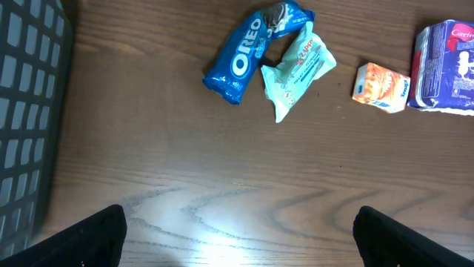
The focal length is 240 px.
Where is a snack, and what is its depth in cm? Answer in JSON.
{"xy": [308, 60], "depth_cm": 31.3}
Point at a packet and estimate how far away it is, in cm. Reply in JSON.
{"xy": [382, 85], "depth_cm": 34.4}
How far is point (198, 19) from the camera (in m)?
0.340
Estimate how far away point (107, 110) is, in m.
0.324
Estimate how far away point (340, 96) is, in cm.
36.9
